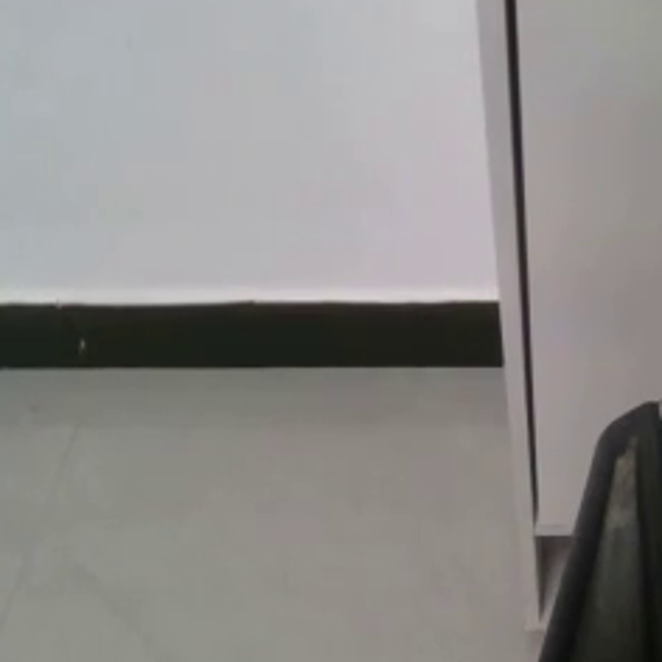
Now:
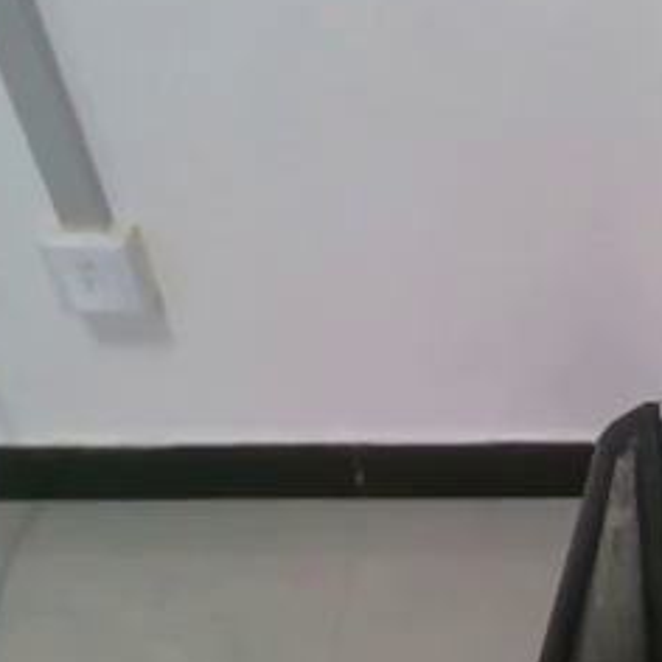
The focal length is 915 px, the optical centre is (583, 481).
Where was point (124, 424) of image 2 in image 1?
out of view
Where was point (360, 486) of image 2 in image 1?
[76, 355]
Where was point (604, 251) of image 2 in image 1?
[289, 61]
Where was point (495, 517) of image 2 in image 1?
[237, 392]
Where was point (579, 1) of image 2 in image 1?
out of view
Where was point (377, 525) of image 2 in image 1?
[98, 401]
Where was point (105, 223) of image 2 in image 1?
out of view
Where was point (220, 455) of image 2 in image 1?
out of view
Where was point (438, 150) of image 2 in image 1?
out of view
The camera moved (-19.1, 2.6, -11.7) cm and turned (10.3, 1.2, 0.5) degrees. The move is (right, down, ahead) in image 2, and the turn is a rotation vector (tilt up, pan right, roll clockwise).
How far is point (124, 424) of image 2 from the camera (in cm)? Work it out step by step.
Match in image 1: out of view, so can't triangulate
Depth by eye ≈ 72.5 cm
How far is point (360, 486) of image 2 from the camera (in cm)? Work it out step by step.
Match in image 1: (76, 355)
Lens distortion: small
With the camera's turn undone = (76, 355) rotated by (-10.3, -1.2, -0.5) degrees = (55, 524)
Shift in x = 55 − 360 = -305 px
Pixels from centre = 55 − 583 = -528 px
Depth = (focal length × move right − pixels from centre × move ahead) ÷ shift = (915 × (-19.1) − (-528) × (-11.7)) ÷ (-305) = (-17476.5 − 6177.6) ÷ (-305) = -23654.1 ÷ (-305) = 77.6 cm
